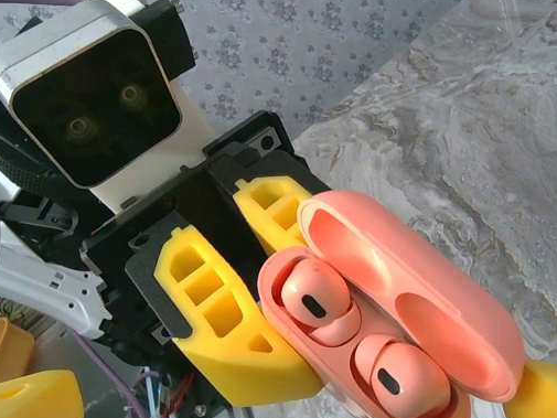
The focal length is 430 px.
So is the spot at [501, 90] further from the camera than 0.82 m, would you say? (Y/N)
N
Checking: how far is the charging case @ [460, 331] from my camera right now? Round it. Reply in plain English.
That's 0.08 m.
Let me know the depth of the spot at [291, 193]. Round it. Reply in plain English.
The spot at [291, 193] sits about 0.14 m away.
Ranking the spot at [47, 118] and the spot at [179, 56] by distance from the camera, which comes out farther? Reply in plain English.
The spot at [179, 56] is further.
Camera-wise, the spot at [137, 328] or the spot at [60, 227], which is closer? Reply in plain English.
It's the spot at [137, 328].
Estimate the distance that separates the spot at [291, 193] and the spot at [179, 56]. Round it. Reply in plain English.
Close to 0.06 m.
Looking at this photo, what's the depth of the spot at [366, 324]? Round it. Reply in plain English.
It's roughly 0.10 m from the lens.
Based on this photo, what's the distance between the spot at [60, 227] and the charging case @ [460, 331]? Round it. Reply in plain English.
That's roughly 0.24 m.
